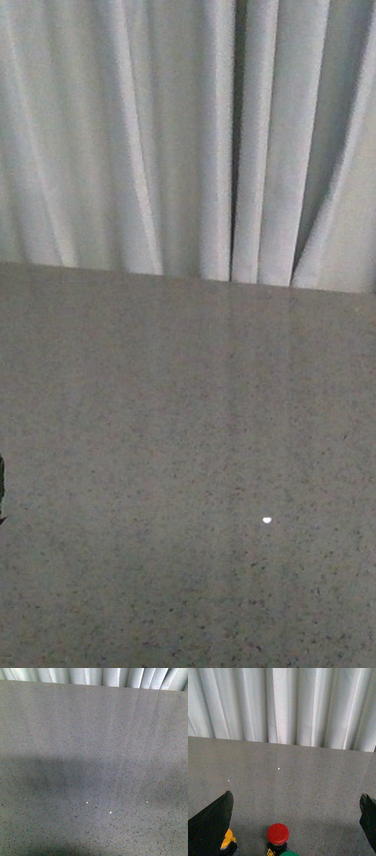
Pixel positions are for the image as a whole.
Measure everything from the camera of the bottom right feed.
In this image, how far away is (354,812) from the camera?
39.5 centimetres

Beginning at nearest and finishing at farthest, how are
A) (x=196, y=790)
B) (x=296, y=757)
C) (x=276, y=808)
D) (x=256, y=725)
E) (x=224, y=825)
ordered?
1. (x=224, y=825)
2. (x=276, y=808)
3. (x=196, y=790)
4. (x=296, y=757)
5. (x=256, y=725)

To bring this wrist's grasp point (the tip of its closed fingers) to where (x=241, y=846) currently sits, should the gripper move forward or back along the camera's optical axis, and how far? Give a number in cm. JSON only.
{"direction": "forward", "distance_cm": 21.4}

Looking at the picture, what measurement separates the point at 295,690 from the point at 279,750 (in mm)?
255

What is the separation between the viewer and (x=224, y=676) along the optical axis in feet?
2.030

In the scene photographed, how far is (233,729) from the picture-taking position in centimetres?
75.2

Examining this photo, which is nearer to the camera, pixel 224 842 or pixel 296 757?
pixel 224 842

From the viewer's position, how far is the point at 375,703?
58.4 cm

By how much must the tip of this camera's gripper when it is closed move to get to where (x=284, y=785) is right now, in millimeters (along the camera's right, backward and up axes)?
(1, -385, -50)

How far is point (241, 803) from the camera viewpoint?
16.47 inches

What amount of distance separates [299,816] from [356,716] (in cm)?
49.8

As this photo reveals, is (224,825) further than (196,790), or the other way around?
(196,790)

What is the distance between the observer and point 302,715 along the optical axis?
25.66 inches

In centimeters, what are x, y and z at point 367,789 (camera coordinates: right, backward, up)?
(25.9, -47.0, -8.5)

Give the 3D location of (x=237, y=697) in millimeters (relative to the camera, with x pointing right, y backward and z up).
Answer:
(-188, -662, 273)

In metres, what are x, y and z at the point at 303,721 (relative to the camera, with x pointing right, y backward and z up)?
(0.090, -0.662, 0.169)

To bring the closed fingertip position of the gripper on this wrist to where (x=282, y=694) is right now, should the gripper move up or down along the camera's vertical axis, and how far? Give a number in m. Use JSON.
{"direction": "up", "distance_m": 0.287}

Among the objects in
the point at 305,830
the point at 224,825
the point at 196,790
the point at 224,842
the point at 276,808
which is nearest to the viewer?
the point at 224,825

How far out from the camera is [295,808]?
15.87 inches

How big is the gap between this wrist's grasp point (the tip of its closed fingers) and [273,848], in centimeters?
21.8

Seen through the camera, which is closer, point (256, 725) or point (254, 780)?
point (254, 780)

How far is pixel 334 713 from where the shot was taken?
63.7cm

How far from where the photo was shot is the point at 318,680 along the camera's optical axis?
0.577 metres

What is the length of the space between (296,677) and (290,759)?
1.028 ft

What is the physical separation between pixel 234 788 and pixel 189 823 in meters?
0.420

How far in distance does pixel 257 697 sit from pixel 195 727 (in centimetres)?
34.1

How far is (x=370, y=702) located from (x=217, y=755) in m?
0.645
